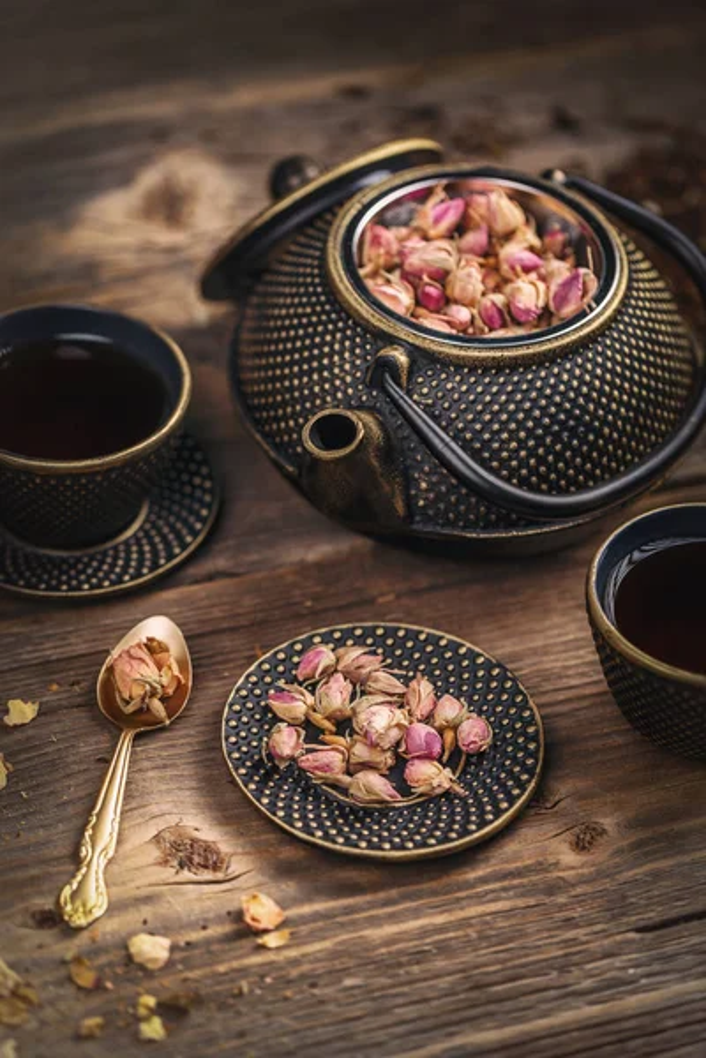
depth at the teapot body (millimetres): 677
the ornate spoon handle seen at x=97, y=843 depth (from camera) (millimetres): 646
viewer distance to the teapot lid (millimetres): 737
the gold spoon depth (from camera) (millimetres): 661
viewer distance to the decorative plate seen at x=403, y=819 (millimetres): 649
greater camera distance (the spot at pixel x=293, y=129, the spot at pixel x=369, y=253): spot at pixel x=293, y=129
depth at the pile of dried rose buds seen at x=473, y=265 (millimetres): 707
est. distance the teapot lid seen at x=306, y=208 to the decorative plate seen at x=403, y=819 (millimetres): 224
